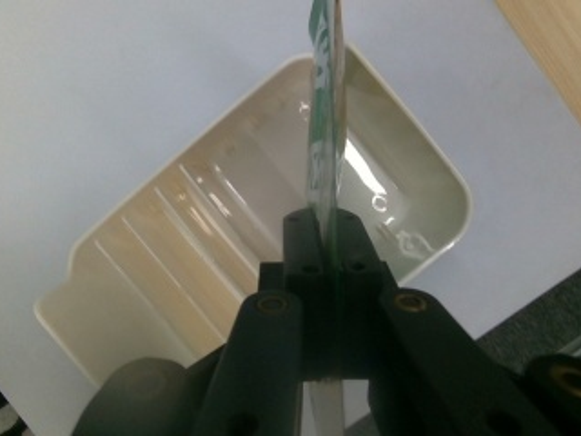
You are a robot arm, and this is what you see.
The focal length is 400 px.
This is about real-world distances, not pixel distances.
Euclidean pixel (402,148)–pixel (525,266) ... 14.6 centimeters
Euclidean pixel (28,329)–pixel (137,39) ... 25.6 centimeters
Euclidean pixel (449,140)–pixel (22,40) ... 34.1 centimeters
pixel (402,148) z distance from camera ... 27.4 centimeters
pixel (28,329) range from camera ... 32.9 centimeters
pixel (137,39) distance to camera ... 30.0 centimeters
